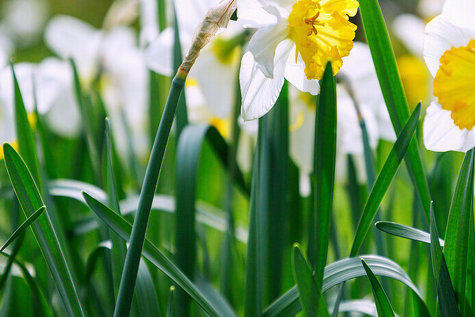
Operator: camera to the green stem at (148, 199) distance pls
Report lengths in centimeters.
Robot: 30.2 cm.
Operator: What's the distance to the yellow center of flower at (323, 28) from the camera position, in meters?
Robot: 0.344 m.
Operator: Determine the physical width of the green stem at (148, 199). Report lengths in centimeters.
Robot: 0.5 cm.
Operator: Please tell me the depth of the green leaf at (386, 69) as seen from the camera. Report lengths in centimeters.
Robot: 35.7 cm.
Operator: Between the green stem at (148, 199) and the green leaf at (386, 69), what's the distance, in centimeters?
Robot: 12.3 cm.
